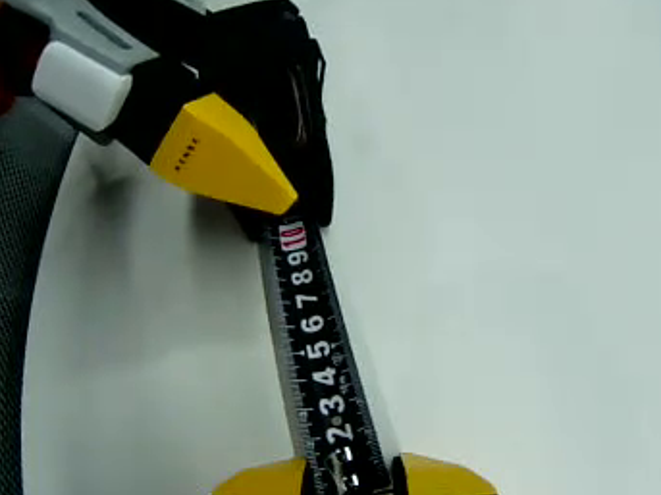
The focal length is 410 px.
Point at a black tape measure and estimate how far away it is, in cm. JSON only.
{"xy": [322, 388], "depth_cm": 12.5}
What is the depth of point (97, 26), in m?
0.098
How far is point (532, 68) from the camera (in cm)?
25.6
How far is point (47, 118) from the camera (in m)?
0.225
